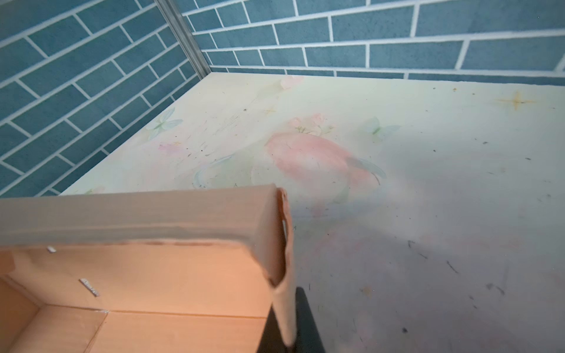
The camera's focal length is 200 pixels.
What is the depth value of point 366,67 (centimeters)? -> 35
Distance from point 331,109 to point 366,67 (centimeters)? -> 11
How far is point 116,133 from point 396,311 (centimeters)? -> 66
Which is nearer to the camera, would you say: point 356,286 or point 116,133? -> point 356,286
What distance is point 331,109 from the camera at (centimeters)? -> 32
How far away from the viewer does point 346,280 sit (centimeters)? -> 17
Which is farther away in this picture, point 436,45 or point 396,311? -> point 436,45
